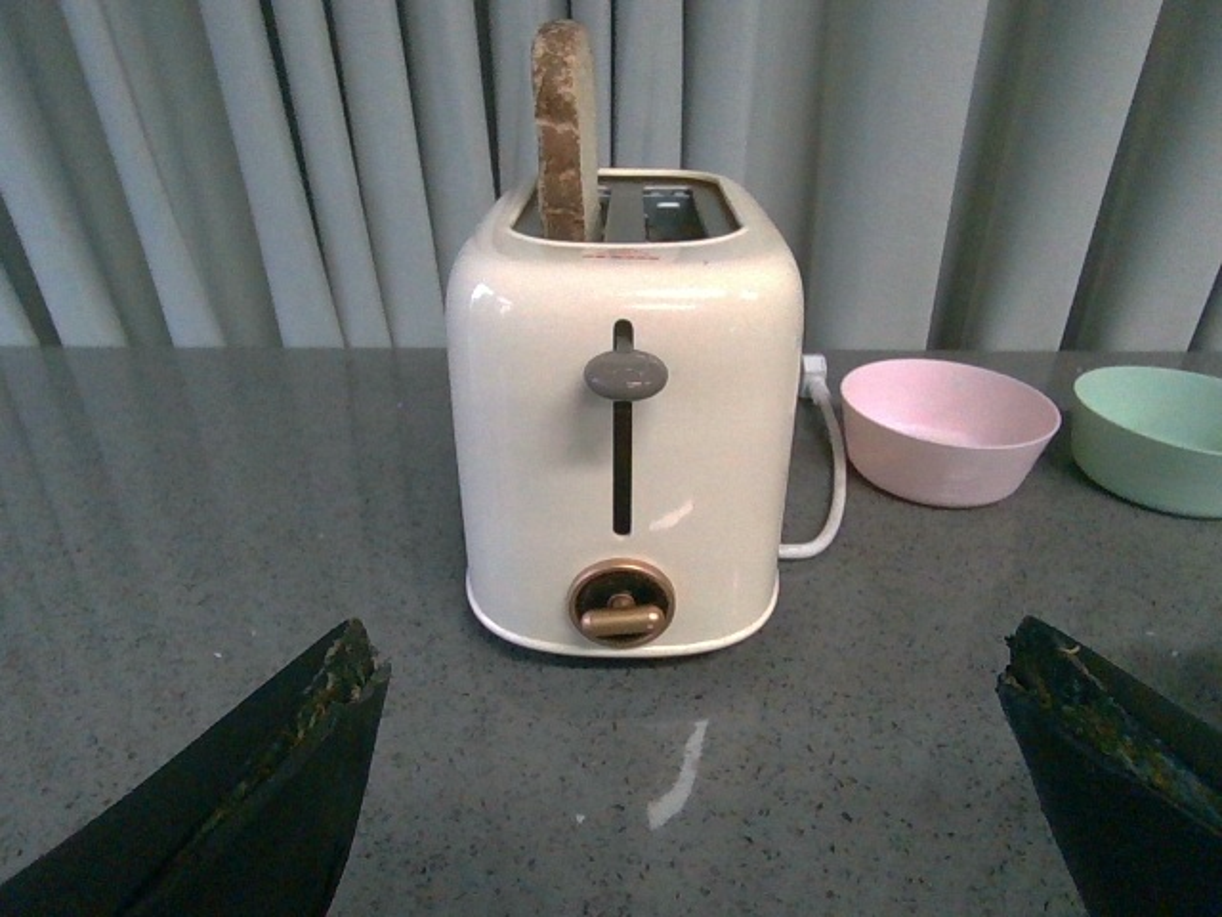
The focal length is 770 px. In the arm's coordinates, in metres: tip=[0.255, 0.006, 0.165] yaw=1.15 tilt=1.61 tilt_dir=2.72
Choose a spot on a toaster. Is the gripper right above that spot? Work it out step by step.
Toaster: pixel (625, 367)
Spot straight below the gripper: below the image
Error right in the image ≈ -0.004 m
Error up in the image ≈ 0.127 m
Image right, in the arm's axes = (cos(yaw), sin(yaw)) = (cos(1.15), sin(1.15)) = (0.408, 0.913)
Image up, in the arm's axes = (-sin(yaw), cos(yaw)) = (-0.913, 0.408)
Move = error right × image right + error up × image up = -0.004 × (0.408, 0.913) + 0.127 × (-0.913, 0.408) = (-0.118, 0.048) m
Target = tip + move = (0.255, 0.006) + (-0.118, 0.048) = (0.137, 0.054) m
Distance to move = √((-0.118)² + 0.048²) = 0.127 m
Lined up (within 0.02 m)? 0.127 ≥ 0.02, so no
